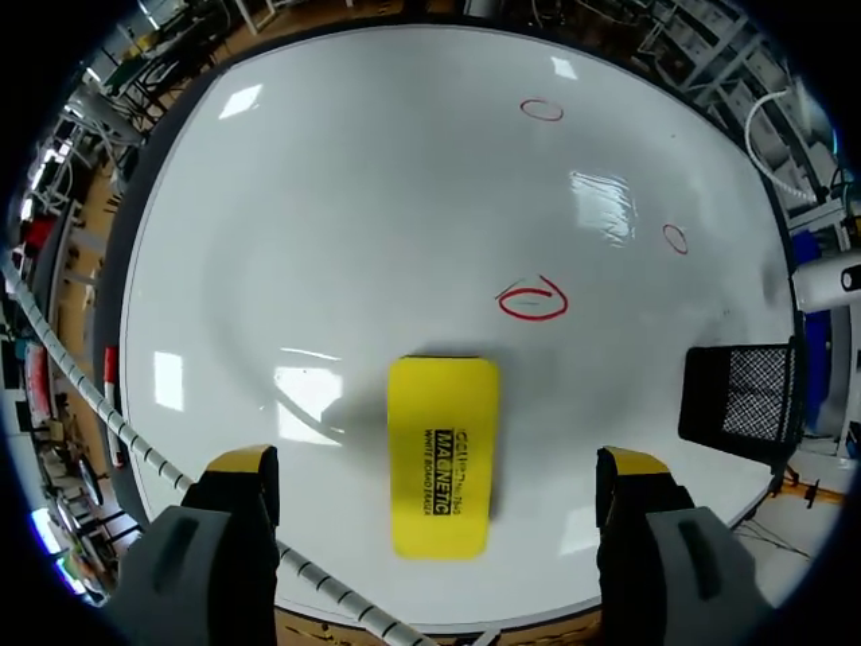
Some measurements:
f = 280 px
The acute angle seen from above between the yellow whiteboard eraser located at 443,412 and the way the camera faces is 4 deg.
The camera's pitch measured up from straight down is 6 deg.
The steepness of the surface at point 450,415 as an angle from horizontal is 1 deg.
